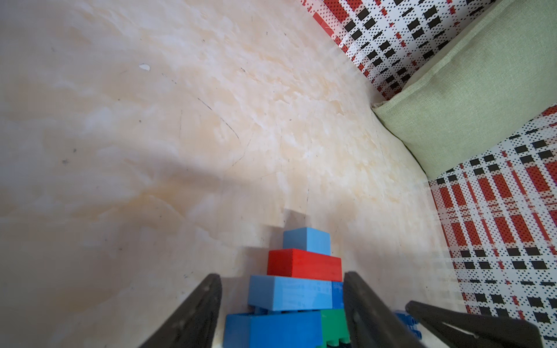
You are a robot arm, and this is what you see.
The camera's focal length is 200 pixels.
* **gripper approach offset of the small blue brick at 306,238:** 65 millimeters
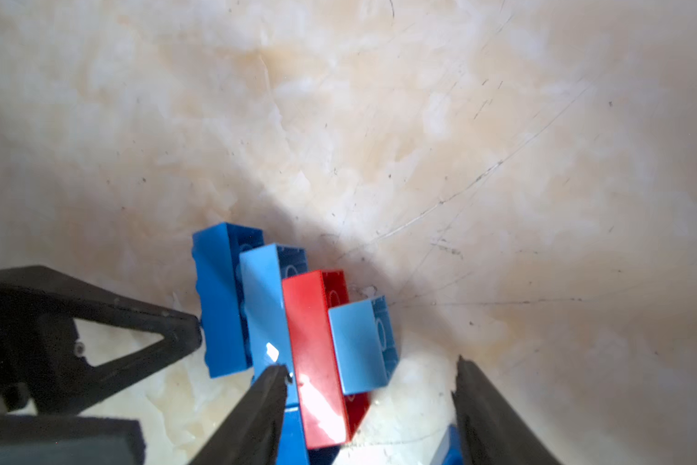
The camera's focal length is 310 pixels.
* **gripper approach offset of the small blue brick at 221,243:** 63 millimeters
